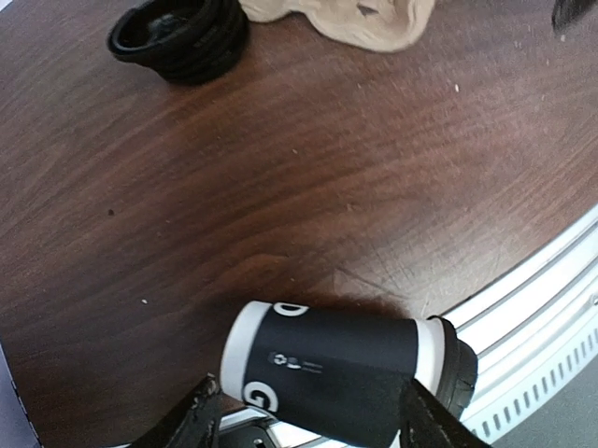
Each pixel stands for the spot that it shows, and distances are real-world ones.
Between the point at (x=98, y=174) and the point at (x=277, y=147), the distance is 156 mm.
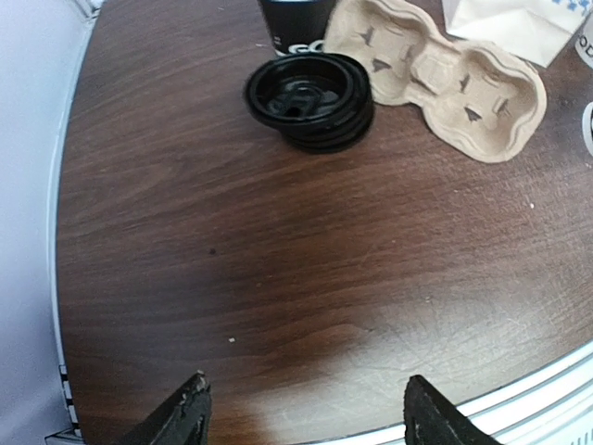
Between the point at (x=386, y=194) and the point at (x=336, y=103), the distance is 90 mm.
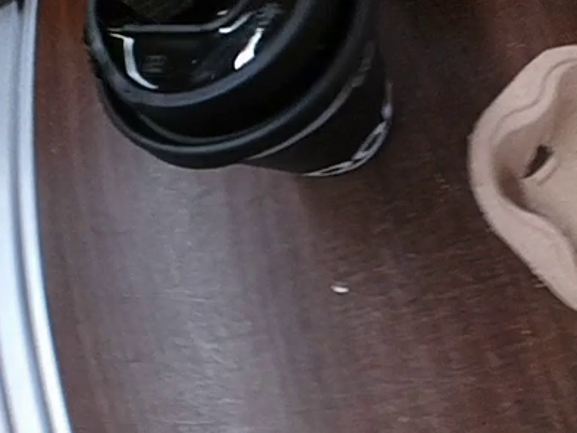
Between the point at (x=238, y=376) and the point at (x=231, y=266), the distance is 52 mm.
